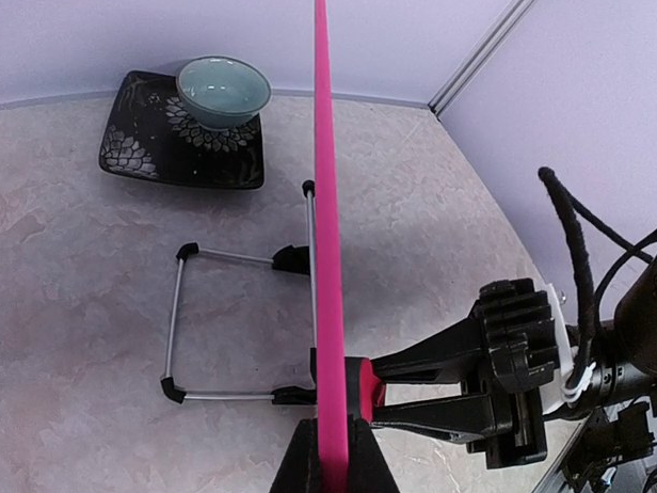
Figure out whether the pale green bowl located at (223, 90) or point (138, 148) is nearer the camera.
point (138, 148)
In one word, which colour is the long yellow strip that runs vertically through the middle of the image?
Pink
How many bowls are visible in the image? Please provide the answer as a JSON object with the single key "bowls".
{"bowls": 1}
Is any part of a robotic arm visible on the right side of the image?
Yes, a black robotic gripper.
